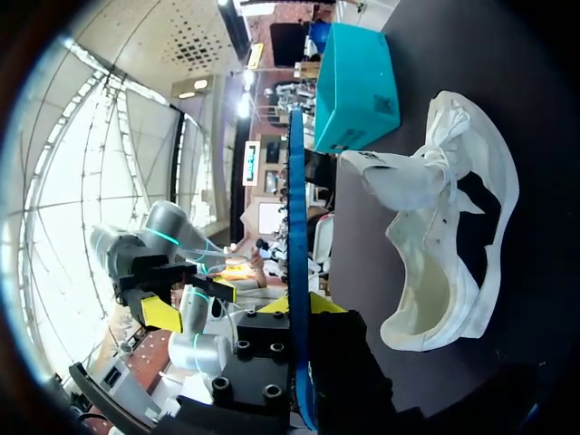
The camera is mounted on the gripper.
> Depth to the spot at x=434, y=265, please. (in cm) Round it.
16 centimetres
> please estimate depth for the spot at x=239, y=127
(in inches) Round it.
246 inches
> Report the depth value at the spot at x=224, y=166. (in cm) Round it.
665 centimetres
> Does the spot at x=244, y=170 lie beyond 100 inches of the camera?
yes
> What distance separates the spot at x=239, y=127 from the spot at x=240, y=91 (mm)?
1434 millimetres
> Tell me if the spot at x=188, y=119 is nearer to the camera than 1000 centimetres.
yes
